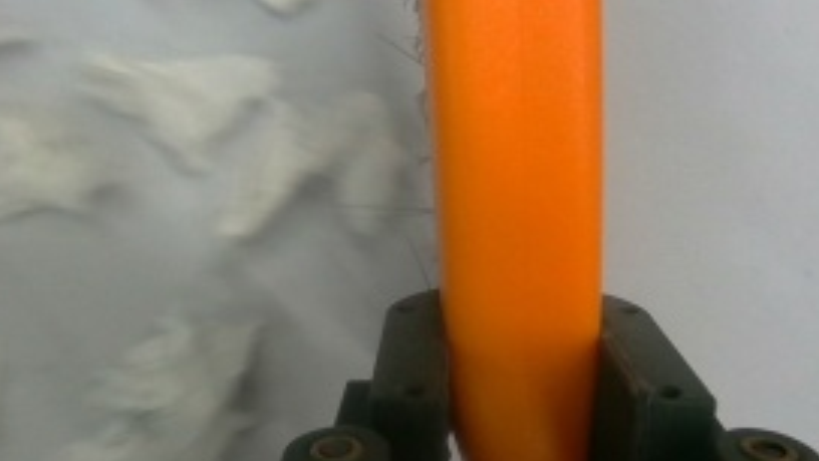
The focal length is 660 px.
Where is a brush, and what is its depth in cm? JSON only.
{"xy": [525, 176], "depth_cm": 8.4}
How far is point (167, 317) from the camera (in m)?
0.163
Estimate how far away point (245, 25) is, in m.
0.166
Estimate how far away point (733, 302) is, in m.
0.184
